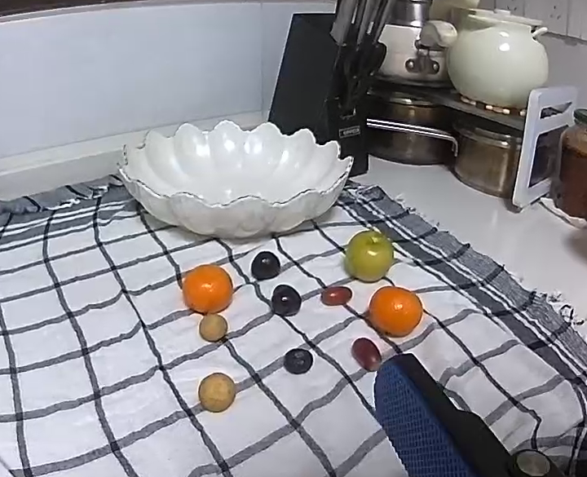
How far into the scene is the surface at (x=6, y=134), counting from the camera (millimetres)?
around 580 millimetres
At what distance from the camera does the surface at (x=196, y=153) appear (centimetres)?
around 69.2 centimetres
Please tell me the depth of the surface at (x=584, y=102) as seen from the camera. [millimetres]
around 693 millimetres
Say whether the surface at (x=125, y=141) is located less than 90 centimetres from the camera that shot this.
yes
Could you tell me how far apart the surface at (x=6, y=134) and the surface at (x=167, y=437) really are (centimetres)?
around 49.0 centimetres
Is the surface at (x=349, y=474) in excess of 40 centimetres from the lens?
no
